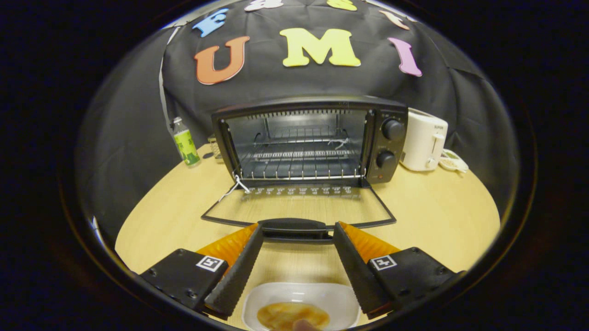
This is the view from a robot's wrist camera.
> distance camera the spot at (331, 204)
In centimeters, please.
25.8 cm
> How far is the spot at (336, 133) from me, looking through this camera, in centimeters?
40.7 cm
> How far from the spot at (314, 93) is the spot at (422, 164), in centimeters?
49.6 cm
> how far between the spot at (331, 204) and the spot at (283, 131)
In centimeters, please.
28.4 cm
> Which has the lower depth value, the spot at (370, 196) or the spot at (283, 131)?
the spot at (370, 196)
